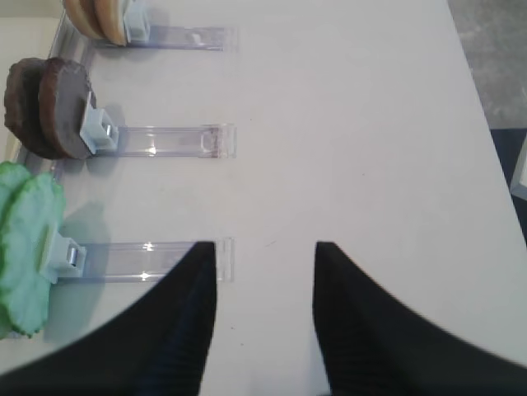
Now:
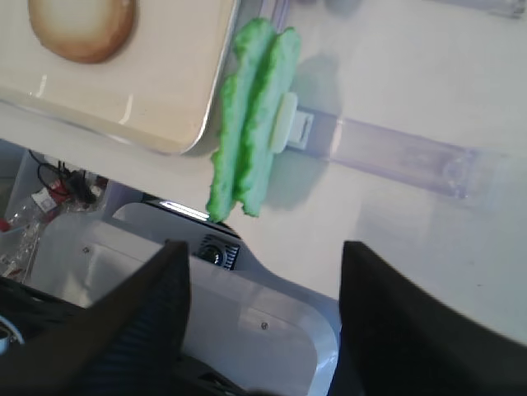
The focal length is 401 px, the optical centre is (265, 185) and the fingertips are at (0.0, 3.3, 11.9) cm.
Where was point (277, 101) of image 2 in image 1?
[40, 228]
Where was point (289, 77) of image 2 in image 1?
[54, 214]
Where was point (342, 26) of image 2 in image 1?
[104, 183]
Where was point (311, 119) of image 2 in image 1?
[84, 250]
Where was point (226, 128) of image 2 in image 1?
out of view
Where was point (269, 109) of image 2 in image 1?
[27, 224]
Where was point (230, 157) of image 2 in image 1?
out of view
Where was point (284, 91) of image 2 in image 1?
[48, 223]
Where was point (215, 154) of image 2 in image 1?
out of view
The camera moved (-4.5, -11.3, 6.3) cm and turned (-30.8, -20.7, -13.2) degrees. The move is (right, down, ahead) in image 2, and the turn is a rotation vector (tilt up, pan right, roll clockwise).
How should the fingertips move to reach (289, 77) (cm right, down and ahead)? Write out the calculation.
In image 1: (54, 214)
Lens distortion: small
Without the rotation = (54, 214) rotated by (30.8, 20.7, 13.2) degrees = (226, -43)
Disparity in y = -43 - 77 = -120 px
Pixels from centre = -43 - 185 = -228 px
Depth = (focal length * move down - pixels from centre * move ahead) / disparity = (401 * (-11.3) - (-228) * 6.3) / (-120) = (-4531.3 - (-1436.4)) / (-120) = -3094.9 / (-120) = 25.8 cm
Right of the camera = (x - centre x) * depth / focal length = (289 - 265) * 25.8 / 401 = 1.5 cm
Down from the camera = (y - centre y) * depth / focal length = (77 - 185) * 25.8 / 401 = -6.9 cm
From the fingertips = (right, down, depth) - fingertips = (1.5, -6.9, 25.8) - (0.0, 3.3, 11.9) = (1.5, -10.2, 13.9) cm
Would closing now pinch that exact spot? no
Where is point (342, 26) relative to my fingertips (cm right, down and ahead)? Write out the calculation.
In image 1: (104, 183)
Lens distortion: small
Without the rotation = (104, 183) rotated by (30.8, 20.7, 13.2) degrees = (277, -73)
Disparity in y = -73 - 26 = -99 px
Pixels from centre = -73 - 185 = -258 px
Depth = (focal length * move down - pixels from centre * move ahead) / disparity = (401 * (-11.3) - (-258) * 6.3) / (-99) = (-4531.3 - (-1625.4)) / (-99) = -2905.9 / (-99) = 29.4 cm
Right of the camera = (x - centre x) * depth / focal length = (342 - 265) * 29.4 / 401 = 5.6 cm
Down from the camera = (y - centre y) * depth / focal length = (26 - 185) * 29.4 / 401 = -11.7 cm
From the fingertips = (right, down, depth) - fingertips = (5.6, -11.7, 29.4) - (0.0, 3.3, 11.9) = (5.6, -15.0, 17.5) cm
Would closing now pinch that exact spot? no
